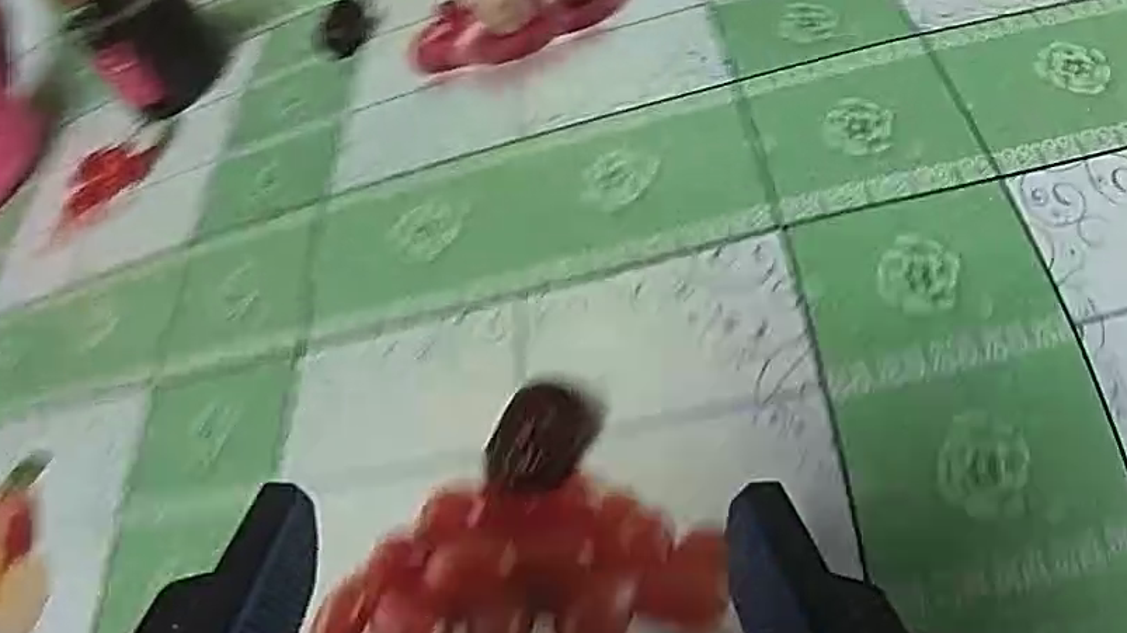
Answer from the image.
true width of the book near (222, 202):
not found
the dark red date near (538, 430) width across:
2 centimeters
